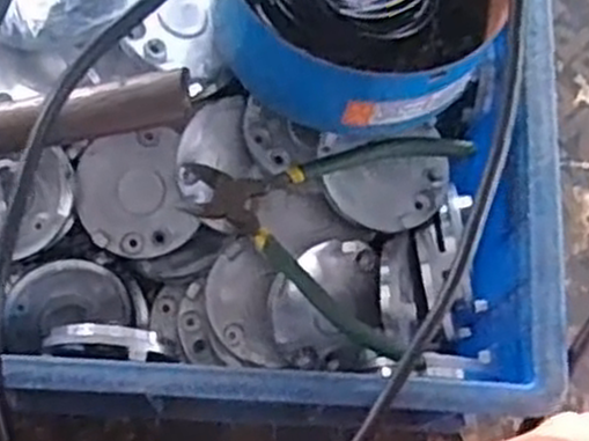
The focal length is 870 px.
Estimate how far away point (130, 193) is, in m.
0.485
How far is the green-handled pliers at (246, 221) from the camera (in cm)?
45.2
